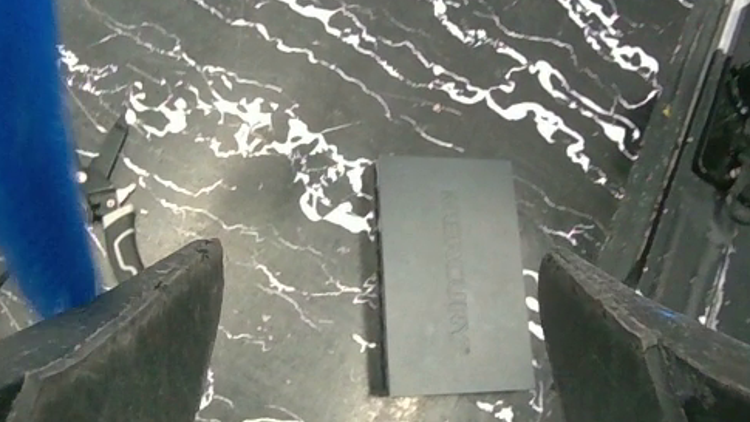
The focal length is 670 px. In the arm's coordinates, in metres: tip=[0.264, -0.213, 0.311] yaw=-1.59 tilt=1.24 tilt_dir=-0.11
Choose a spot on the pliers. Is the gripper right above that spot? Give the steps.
Pliers: at (112, 214)
Where the gripper would land: (258, 362)
Error right in the image ≈ -0.097 m
Error up in the image ≈ 0.086 m
Image right, in the arm's axes = (cos(yaw), sin(yaw)) = (cos(-1.59), sin(-1.59)) = (-0.019, -1.000)
Image up, in the arm's axes = (-sin(yaw), cos(yaw)) = (1.000, -0.019)
Move = error right × image right + error up × image up = -0.097 × (-0.019, -1.000) + 0.086 × (1.000, -0.019) = (0.088, 0.095) m
New position = tip + move = (0.264, -0.213) + (0.088, 0.095) = (0.352, -0.118) m
Length of the move = √(0.088² + 0.095²) = 0.129 m
Lined up (within 0.02 m)? 0.129 ≥ 0.02, so no
